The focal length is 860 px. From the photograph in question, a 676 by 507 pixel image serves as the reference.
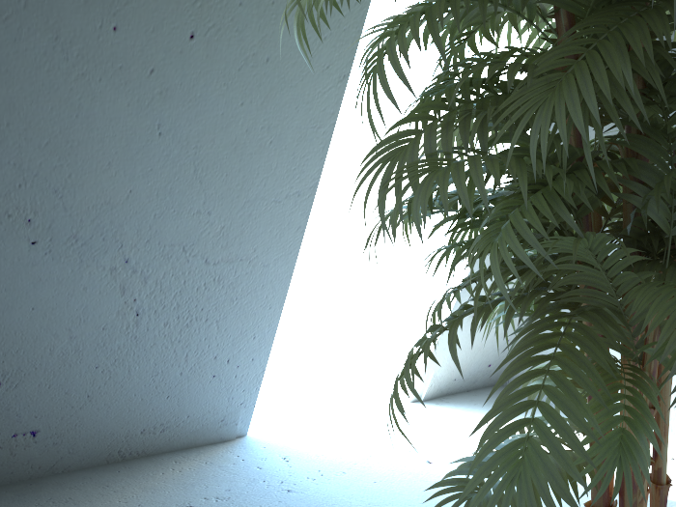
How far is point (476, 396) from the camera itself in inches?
132

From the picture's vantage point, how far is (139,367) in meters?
2.54

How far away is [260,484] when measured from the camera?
2568 mm

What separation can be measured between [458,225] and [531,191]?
189 millimetres

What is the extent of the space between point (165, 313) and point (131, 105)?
2.30 ft

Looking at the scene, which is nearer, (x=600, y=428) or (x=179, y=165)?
(x=600, y=428)

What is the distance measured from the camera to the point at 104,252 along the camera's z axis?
2.19 m

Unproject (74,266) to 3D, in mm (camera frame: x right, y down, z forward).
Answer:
(-652, 32, 2183)

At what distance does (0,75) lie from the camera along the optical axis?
177 cm

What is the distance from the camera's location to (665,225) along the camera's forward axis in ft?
3.59

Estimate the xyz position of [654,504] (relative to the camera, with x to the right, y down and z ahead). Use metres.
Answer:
(0.47, 0.38, 1.25)

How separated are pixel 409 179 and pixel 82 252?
4.44ft

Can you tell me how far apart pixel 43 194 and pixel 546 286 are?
124 cm

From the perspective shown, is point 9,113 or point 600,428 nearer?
point 600,428

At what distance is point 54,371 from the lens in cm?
242

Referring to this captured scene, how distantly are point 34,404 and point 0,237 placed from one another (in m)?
0.64

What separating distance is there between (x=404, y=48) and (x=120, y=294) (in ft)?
4.83

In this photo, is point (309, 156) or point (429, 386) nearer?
point (309, 156)

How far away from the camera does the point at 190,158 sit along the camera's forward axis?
209 centimetres

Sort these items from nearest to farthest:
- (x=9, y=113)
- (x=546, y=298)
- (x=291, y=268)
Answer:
(x=546, y=298) < (x=9, y=113) < (x=291, y=268)

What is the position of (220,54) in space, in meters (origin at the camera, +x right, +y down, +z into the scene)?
(-0.26, -0.44, 1.93)

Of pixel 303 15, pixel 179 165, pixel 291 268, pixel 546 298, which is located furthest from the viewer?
pixel 291 268

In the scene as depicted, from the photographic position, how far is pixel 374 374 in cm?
354
